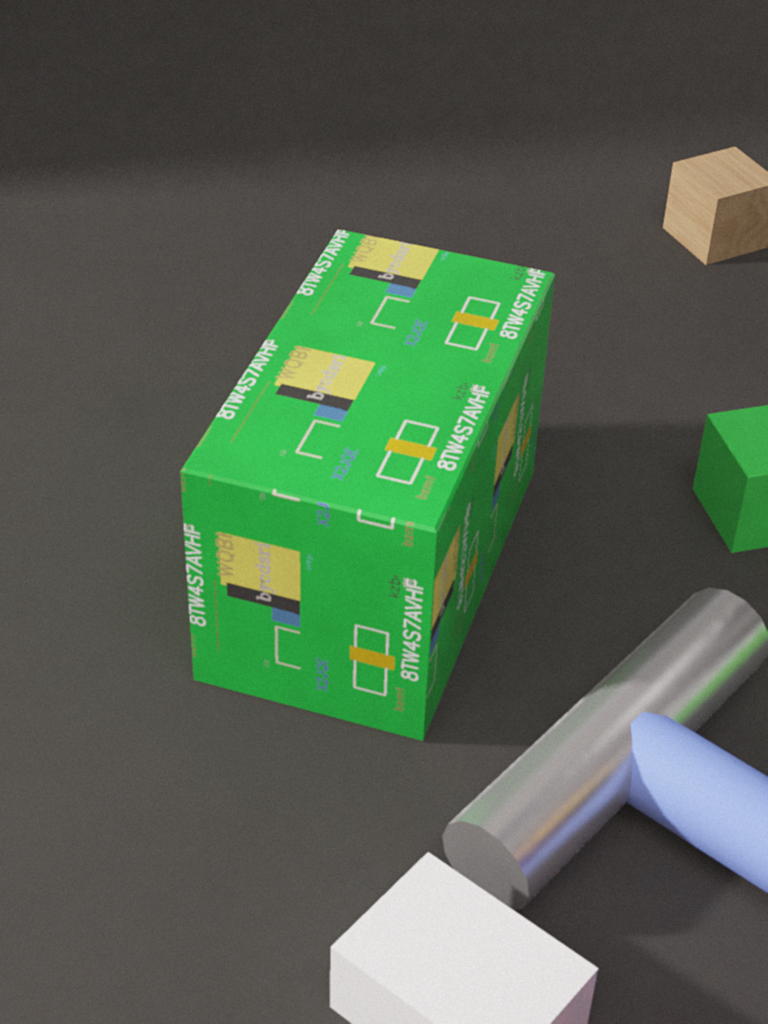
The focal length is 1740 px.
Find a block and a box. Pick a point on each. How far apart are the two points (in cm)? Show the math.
Block: at (718, 205), depth: about 63.3 cm
Box: at (366, 481), depth: about 43.1 cm
Gap in the image plane: about 16.4 cm
Depth gap = 63.3 - 43.1 = 20.2 cm
Total distance = sqrt(gap in the image plane^2 + depth gap^2) = sqrt(16.4^2 + 20.2^2) = 26.0 cm
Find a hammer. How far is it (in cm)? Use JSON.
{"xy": [630, 761], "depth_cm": 43.9}
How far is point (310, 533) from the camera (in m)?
0.433
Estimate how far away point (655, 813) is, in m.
0.439
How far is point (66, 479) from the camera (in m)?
0.547
